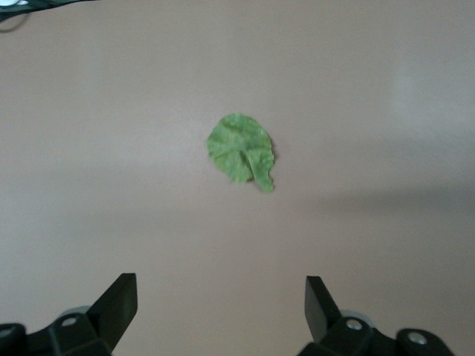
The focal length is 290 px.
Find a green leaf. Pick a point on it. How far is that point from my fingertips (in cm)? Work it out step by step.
Where the fingertips would meet: pixel (221, 289), depth ≈ 16.4 cm
Green leaf: pixel (238, 144), depth ≈ 47.2 cm
Forward = object depth − fingertip depth = 47.2 − 16.4 = 30.8 cm
Right of the fingertips ≈ 0.8 cm
Down from the fingertips ≈ -12.3 cm
Straight-line distance = √(forward² + right² + down²) = √(30.8² + 0.8² + (-12.3)²) = 33.2 cm
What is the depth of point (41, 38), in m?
0.514
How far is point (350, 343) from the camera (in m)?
0.094
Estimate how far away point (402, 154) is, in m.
0.435
